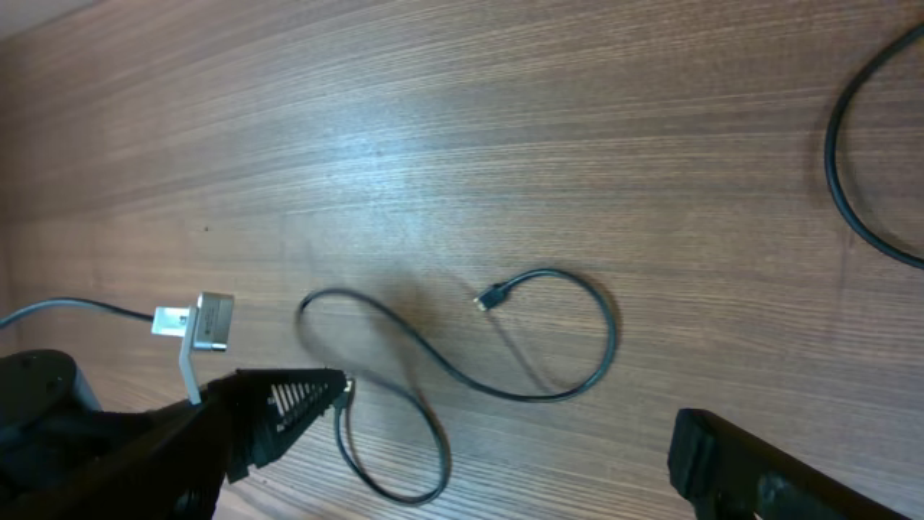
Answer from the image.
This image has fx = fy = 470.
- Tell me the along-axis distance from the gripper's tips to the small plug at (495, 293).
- 27.7 cm ahead.
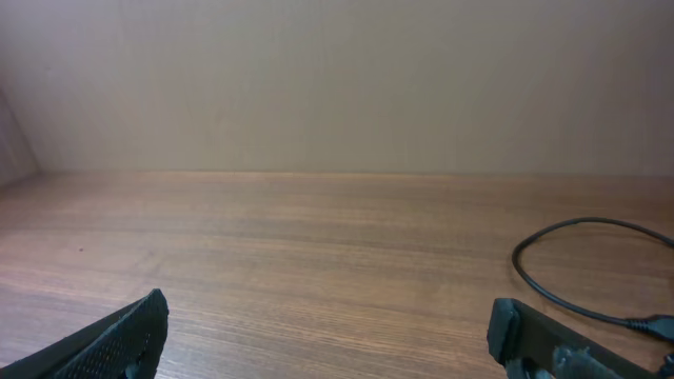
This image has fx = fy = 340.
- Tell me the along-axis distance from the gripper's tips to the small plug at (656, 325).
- 13.4 cm ahead.
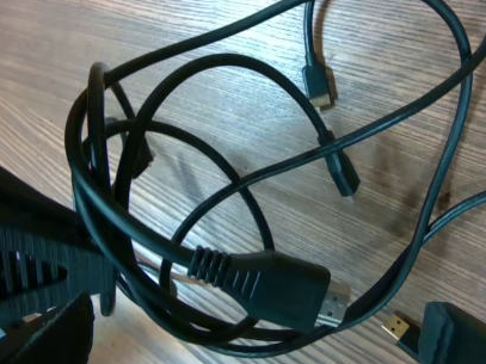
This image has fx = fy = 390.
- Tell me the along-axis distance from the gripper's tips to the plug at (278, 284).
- 2.3 cm ahead.
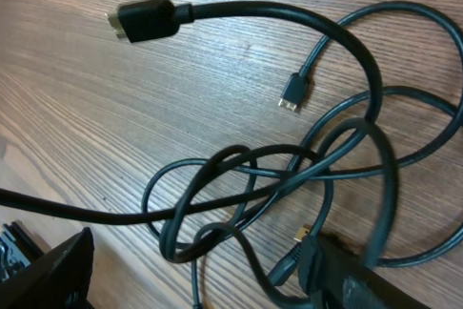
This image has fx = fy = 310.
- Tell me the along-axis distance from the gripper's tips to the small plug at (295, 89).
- 15.3 cm ahead.
